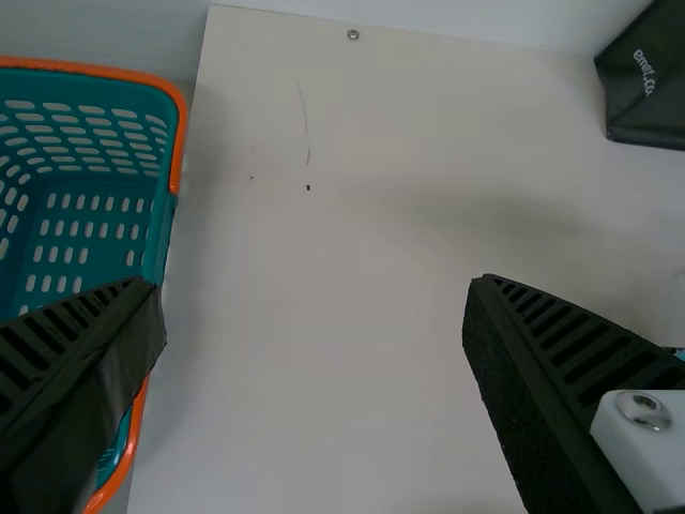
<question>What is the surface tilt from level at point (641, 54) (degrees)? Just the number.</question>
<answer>82</answer>
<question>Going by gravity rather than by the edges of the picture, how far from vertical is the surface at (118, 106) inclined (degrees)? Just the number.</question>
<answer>4</answer>
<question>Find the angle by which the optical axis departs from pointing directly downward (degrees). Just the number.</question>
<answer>18</answer>
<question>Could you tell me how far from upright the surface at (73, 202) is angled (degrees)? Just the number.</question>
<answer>89</answer>
